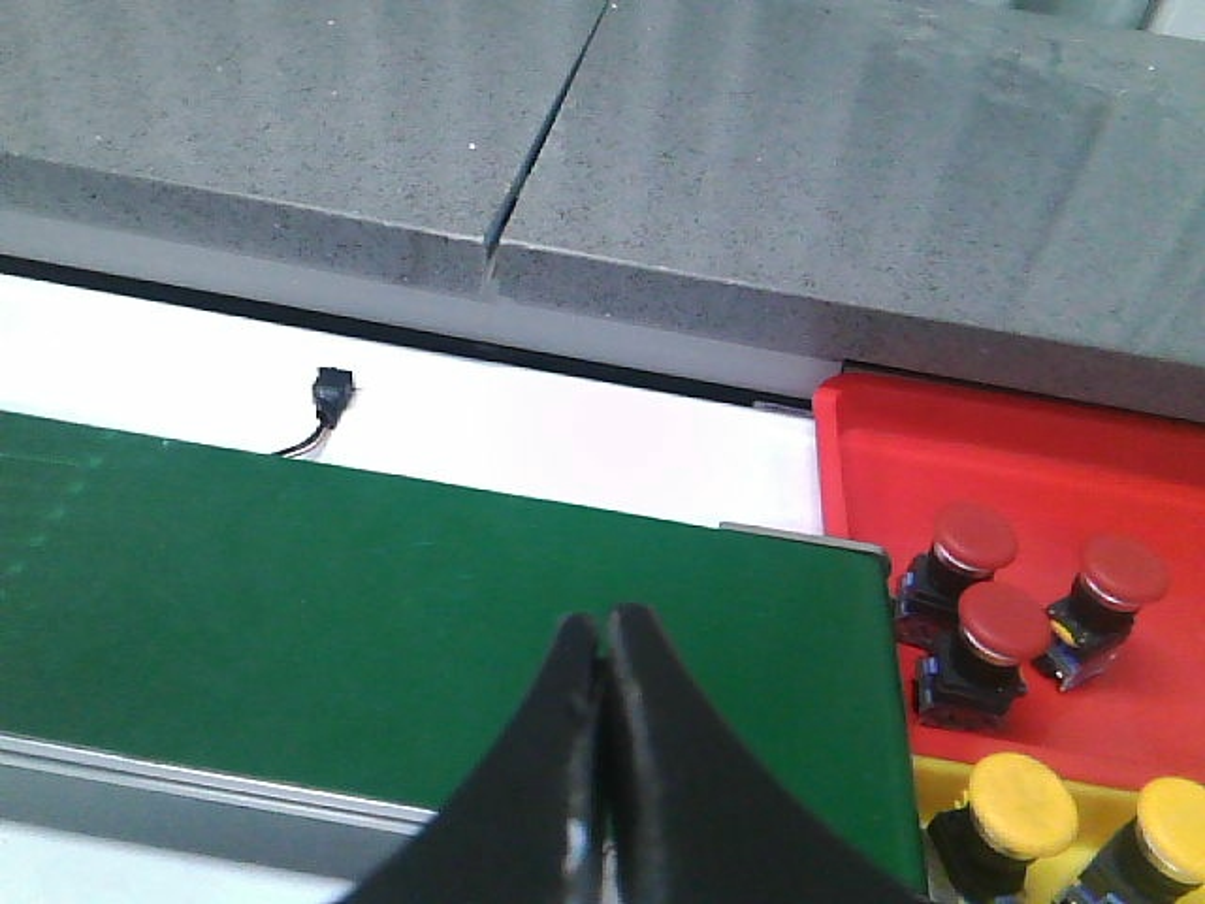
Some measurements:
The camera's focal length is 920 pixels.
Judged by distance to the camera, the yellow tray at pixel (1106, 808) versus the red tray at pixel (1074, 471) is closer.
For the yellow tray at pixel (1106, 808) versus the red tray at pixel (1074, 471) in the camera frame, the vertical direction is down.
In this shot, the vertical image direction of the yellow button at pixel (1023, 808) with respect to the red tray at pixel (1074, 471) is down.
With the camera unmoved, the horizontal direction the red tray at pixel (1074, 471) must move in to be centred is left.
Vertical direction of the yellow button at pixel (1023, 808) from the red button at pixel (972, 535) in the frame: down
